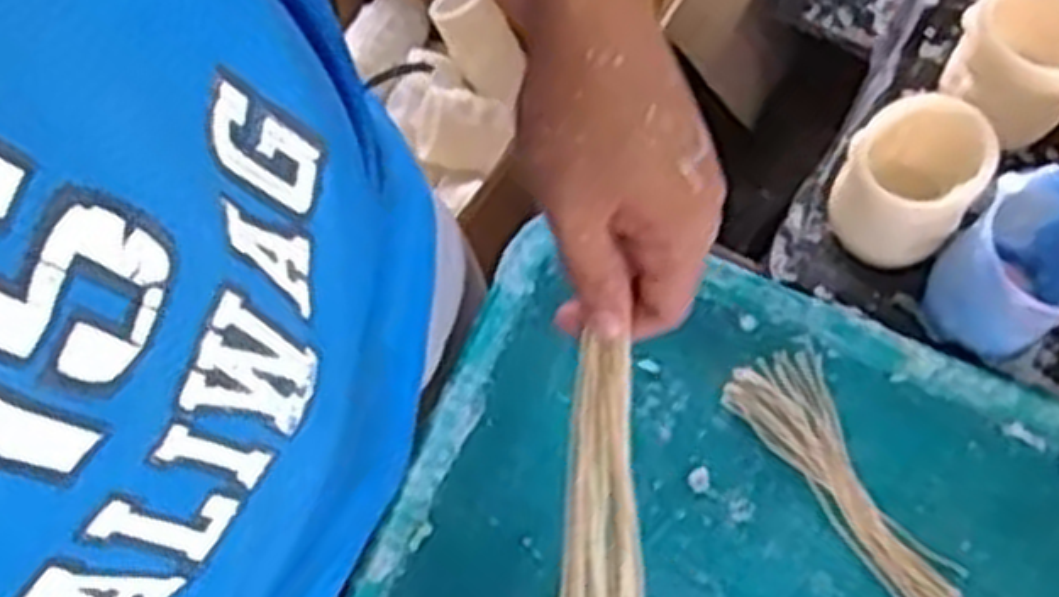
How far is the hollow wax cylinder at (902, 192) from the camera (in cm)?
70.2
